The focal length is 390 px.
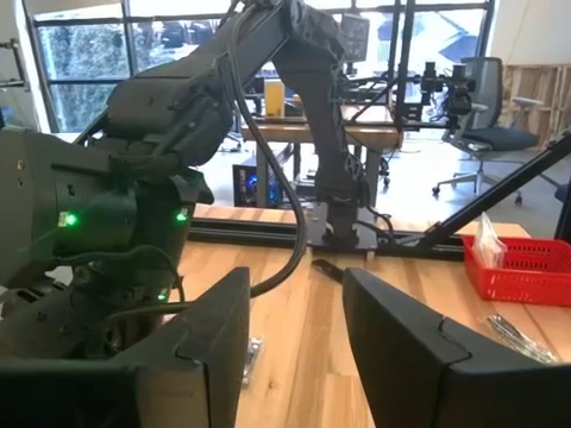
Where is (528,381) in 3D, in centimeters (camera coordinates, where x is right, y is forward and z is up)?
(2.7, 4.3, -1.8)

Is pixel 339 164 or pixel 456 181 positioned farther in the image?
pixel 456 181

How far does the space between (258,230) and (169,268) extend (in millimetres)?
506

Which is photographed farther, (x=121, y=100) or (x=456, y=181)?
(x=456, y=181)

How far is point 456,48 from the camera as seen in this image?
401.2 cm

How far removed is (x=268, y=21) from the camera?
341mm

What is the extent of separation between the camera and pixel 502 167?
11.514 ft

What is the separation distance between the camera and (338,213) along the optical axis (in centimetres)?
68.5

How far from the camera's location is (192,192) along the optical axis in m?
0.262

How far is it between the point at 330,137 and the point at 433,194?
3024 mm

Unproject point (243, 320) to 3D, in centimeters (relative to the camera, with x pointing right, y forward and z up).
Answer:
(-0.9, 8.6, -2.4)

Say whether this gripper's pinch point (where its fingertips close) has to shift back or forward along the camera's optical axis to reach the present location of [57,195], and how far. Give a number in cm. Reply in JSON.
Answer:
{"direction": "forward", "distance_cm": 7.0}

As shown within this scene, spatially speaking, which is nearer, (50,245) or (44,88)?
(50,245)

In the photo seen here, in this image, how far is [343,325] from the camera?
1.674 feet

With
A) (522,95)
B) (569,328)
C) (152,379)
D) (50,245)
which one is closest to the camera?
(152,379)

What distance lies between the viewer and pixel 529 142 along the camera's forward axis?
323.6 cm

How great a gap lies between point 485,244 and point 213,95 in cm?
44.2

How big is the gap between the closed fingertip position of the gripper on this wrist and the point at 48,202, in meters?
0.136

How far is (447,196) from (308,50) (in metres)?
3.171

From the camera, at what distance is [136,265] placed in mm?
238

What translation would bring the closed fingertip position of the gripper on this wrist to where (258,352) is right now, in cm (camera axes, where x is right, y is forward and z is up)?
(-3.7, 34.8, -14.6)

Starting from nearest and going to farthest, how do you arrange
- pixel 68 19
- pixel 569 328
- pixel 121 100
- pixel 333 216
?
pixel 121 100 → pixel 569 328 → pixel 333 216 → pixel 68 19

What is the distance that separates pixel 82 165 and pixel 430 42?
4486 millimetres

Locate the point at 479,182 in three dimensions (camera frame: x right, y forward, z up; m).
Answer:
(1.680, 3.400, 0.272)

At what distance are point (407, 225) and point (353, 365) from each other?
422mm

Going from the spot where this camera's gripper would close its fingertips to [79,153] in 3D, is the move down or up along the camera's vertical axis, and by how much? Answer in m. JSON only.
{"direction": "up", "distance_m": 0.052}

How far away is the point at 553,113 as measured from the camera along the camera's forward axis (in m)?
3.853
